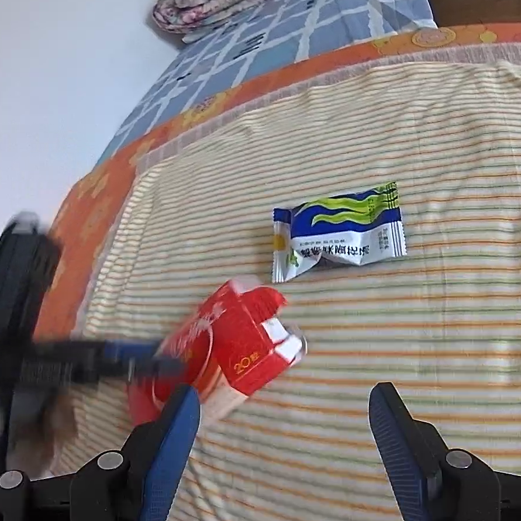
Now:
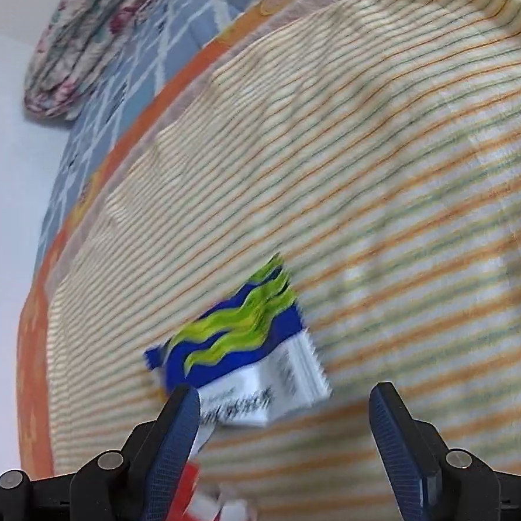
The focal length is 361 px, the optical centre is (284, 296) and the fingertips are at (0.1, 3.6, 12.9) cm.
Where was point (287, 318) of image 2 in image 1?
[392, 213]
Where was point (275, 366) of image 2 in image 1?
[376, 234]
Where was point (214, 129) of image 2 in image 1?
[363, 103]
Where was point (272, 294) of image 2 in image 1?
[385, 200]
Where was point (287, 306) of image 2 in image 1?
[393, 207]
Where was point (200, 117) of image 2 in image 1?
[352, 91]
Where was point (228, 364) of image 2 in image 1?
[344, 226]
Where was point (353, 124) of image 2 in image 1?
[457, 138]
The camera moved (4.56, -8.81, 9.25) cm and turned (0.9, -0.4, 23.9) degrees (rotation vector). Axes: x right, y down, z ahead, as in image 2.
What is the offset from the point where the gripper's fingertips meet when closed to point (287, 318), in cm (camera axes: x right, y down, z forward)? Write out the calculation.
Match in image 1: (392, 213)
Lens distortion: too large to triangulate
Depth ≈ 14.3 cm
Right of the camera = (x - centre x) × depth / focal length = (287 - 284) × 14.3 / 361 = 0.1 cm
Down from the camera = (y - centre y) × depth / focal length = (318 - 296) × 14.3 / 361 = 0.9 cm
From the fingertips = (right, down, depth) - fingertips = (0.1, 0.9, 14.3) - (0.1, 3.6, 12.9) = (0.0, -2.7, 1.4) cm
If I closed now, would that point be between the fingertips? no
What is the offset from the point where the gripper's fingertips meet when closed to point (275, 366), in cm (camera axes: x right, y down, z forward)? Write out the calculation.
Match in image 1: (376, 234)
Lens distortion: small
Without the rotation = (376, 234) rotated by (-0.9, 0.4, -23.9) degrees = (346, 207)
Parallax in y = 207 - 366 = -159 px
Pixels from centre = 207 - 296 = -89 px
Depth = (focal length × move down - pixels from centre × move ahead) / parallax = (361 × (-8.81) - (-89) × 9.25) / (-159) = (-3180.41 - (-823.25)) / (-159) = -2357.16 / (-159) = 14.8 cm
Right of the camera = (x - centre x) × depth / focal length = (275 - 284) × 14.8 / 361 = -0.4 cm
Down from the camera = (y - centre y) × depth / focal length = (366 - 296) × 14.8 / 361 = 2.9 cm
From the fingertips = (right, down, depth) - fingertips = (-0.4, 2.9, 14.8) - (0.1, 3.6, 12.9) = (-0.5, -0.7, 1.9) cm
If I closed now, would that point be between the fingertips? no
